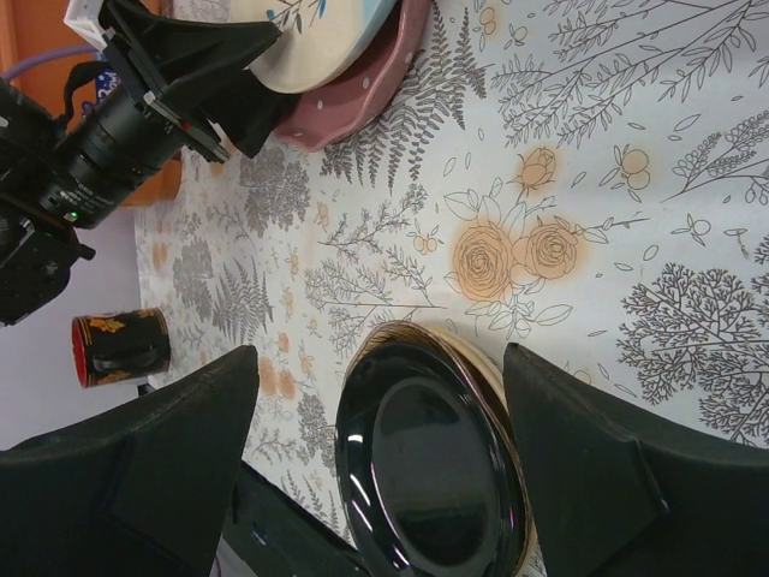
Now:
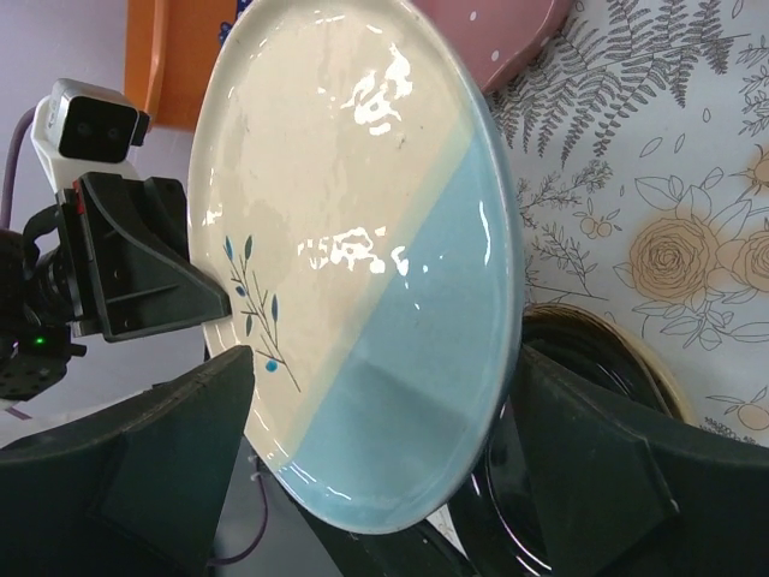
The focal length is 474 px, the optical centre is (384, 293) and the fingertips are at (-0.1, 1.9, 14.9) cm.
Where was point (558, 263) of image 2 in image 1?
[404, 282]
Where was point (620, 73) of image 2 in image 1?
[416, 106]
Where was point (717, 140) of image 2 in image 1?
[492, 154]
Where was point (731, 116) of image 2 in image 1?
[497, 132]
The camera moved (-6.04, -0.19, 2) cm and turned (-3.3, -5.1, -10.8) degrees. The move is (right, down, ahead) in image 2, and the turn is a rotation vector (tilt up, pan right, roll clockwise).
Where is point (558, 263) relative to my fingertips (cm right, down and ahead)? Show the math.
Match in image 1: (404, 282)
Lens distortion: small
With the camera's turn undone = (404, 282) rotated by (3.3, 5.1, 10.8) degrees = (451, 263)
Parallax in x = 451 − 558 = -107 px
Pixels from centre = 451 − 384 = 67 px
Depth = (focal length × move right − pixels from centre × move ahead) / parallax = (474 × (-6.04) − 67 × 2) / (-107) = (-2862.96 − 134) / (-107) = -2996.96 / (-107) = 28.0 cm
Right of the camera = (x − centre x) × depth / focal length = (558 − 384) × 28.0 / 474 = 10.3 cm
Down from the camera = (y − centre y) × depth / focal length = (263 − 293) × 28.0 / 474 = -1.8 cm
From the fingertips = (right, down, depth) − fingertips = (10.3, -1.8, 28.0) − (-0.1, 1.9, 14.9) = (10.4, -3.7, 13.1) cm
If I closed now, would that point be between the fingertips? no
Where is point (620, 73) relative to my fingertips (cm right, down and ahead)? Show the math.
Match in image 1: (416, 106)
Lens distortion: small
With the camera's turn undone = (416, 106) rotated by (3.3, 5.1, 10.8) degrees = (498, 85)
Parallax in x = 498 − 620 = -122 px
Pixels from centre = 498 − 384 = 114 px
Depth = (focal length × move right − pixels from centre × move ahead) / parallax = (474 × (-6.04) − 114 × 2) / (-122) = (-2862.96 − 228) / (-122) = -3090.96 / (-122) = 25.3 cm
Right of the camera ≈ 12.8 cm
Down from the camera ≈ -11.9 cm
From the fingertips = (right, down, depth) − fingertips = (12.8, -11.9, 25.3) − (-0.1, 1.9, 14.9) = (12.9, -13.8, 10.4) cm
If I closed now, would that point be between the fingertips? no
